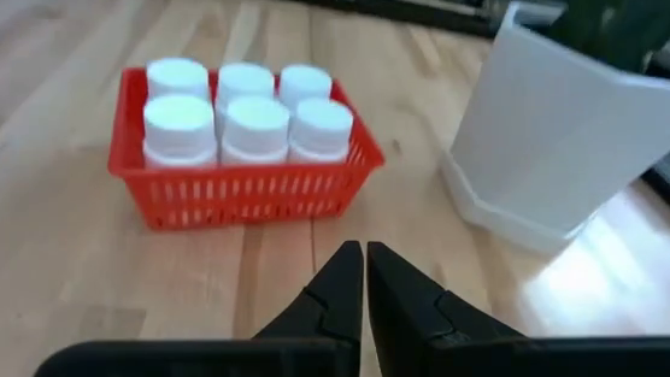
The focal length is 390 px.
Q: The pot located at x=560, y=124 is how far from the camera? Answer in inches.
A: 9.0 inches
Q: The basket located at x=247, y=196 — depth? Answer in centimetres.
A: 23.4 centimetres
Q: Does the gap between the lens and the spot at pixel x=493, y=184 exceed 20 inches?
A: Nope
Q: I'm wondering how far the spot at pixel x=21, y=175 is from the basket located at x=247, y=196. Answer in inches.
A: 6.0 inches
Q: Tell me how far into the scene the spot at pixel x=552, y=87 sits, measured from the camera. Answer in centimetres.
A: 22.6 centimetres
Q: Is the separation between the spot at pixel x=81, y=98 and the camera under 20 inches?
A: Yep
